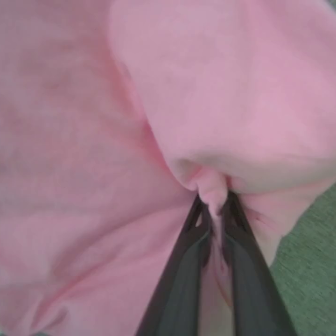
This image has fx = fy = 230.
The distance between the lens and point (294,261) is 9.4 centimeters.
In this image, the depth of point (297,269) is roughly 9.4 centimeters.
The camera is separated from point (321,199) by 9.0 centimeters.
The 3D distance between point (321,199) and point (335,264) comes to 3.1 centimeters.
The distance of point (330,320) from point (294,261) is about 3.4 centimeters.
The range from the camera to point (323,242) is 9.1 centimeters.
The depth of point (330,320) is 9.3 centimeters.
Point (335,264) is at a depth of 9.1 centimeters.
